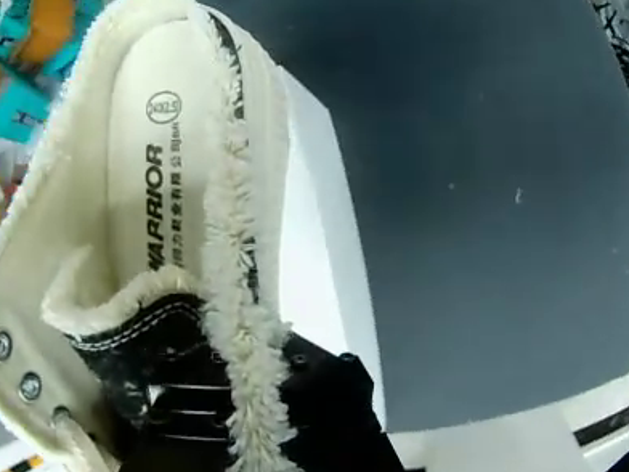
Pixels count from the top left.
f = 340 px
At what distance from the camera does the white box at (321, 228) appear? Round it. Around 0.22 meters.
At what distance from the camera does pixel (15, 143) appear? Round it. Around 1.18 meters.
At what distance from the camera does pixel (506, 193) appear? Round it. Around 0.31 meters.
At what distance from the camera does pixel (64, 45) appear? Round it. Around 1.08 meters.
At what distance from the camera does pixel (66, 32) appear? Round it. Around 1.03 meters.
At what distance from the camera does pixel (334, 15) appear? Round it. Around 0.33 meters.
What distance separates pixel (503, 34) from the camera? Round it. Around 0.28 meters.
